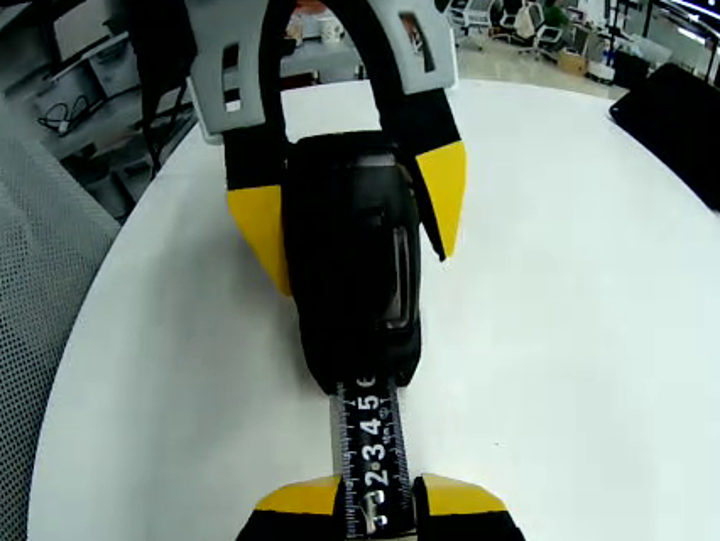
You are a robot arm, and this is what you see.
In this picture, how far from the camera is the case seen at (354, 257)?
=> 10.5 cm.
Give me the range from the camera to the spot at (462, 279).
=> 18.2 cm.
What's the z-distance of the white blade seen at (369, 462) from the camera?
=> 11.5 cm.
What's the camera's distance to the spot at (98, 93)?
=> 95.8 cm.
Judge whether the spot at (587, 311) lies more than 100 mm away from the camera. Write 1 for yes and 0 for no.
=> 1
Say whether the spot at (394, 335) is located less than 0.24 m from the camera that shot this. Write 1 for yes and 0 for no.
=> 1
